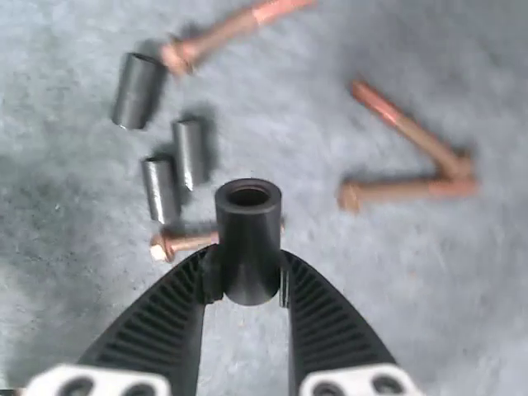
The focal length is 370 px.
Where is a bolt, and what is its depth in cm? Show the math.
Location: (455, 167)
Opposite edges: (351, 91), (470, 175)
Apparent size = sqrt((470 - 351)^2 + (175 - 91)^2) = 146 px
True size: about 7.9 cm
Depth = focal length * true size / apparent size = 370 * 7.9 / 146 = 20.0 cm
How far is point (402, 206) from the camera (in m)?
0.210
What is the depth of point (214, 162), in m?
0.203
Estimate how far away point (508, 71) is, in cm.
18.2
